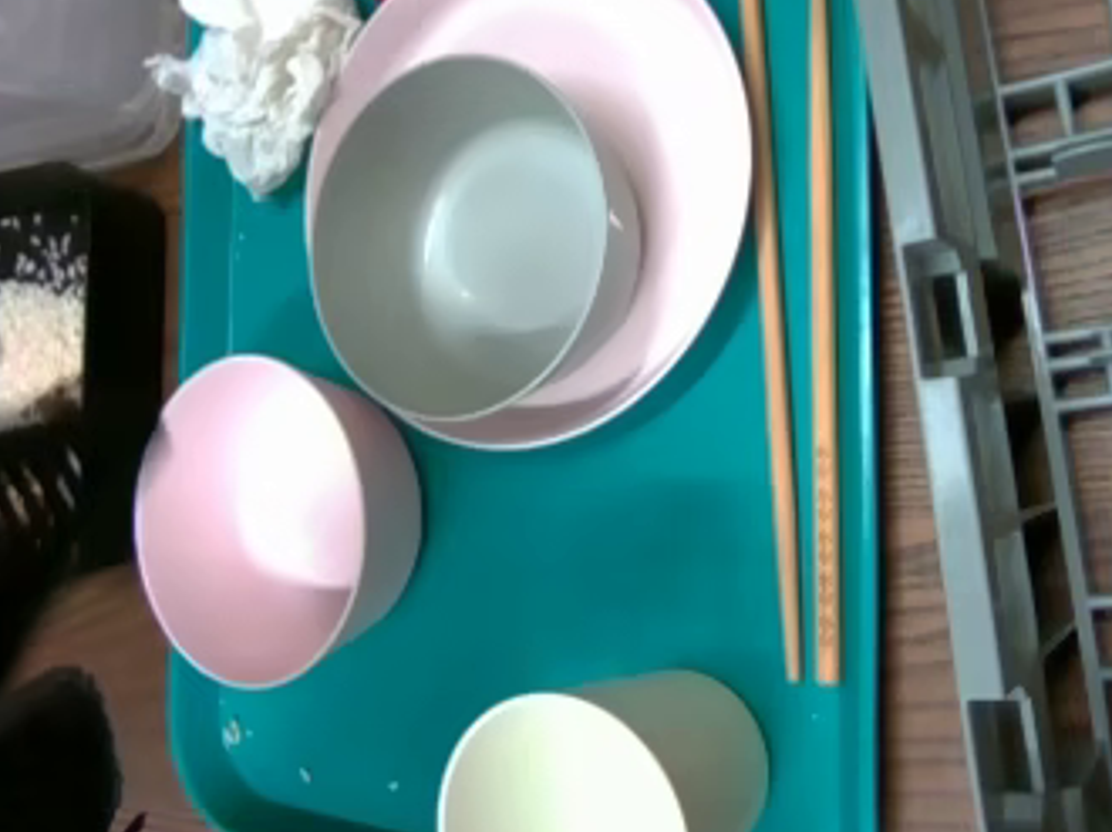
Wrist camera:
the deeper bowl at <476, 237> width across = 0.113 m.
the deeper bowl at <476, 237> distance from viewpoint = 0.402 m.
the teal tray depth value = 0.378 m.
